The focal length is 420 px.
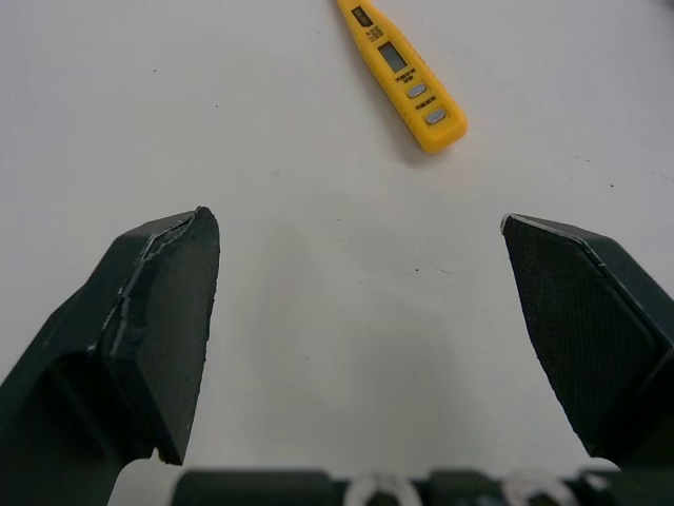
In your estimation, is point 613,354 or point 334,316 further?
point 334,316

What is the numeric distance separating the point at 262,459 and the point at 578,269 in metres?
0.088

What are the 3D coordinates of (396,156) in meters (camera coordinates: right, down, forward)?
(0.023, -0.036, 0.160)

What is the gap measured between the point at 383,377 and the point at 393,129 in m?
0.099

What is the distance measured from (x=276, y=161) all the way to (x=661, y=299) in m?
0.134

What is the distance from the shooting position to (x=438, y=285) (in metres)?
0.132

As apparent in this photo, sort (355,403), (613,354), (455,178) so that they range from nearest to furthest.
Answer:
1. (613,354)
2. (355,403)
3. (455,178)

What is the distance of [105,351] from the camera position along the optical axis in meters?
0.054

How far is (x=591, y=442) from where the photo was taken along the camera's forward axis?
2.67 inches

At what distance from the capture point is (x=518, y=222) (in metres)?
0.092

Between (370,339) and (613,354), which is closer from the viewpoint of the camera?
(613,354)

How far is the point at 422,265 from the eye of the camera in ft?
0.449

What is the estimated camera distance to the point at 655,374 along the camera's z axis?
0.056m

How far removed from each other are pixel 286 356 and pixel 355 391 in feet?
0.075

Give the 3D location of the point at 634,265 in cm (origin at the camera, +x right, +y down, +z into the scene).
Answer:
(4.8, 0.3, 6.6)

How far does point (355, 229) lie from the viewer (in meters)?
0.147

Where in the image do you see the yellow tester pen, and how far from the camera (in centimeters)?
[402, 74], 17.2 centimeters

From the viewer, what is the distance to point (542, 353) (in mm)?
82
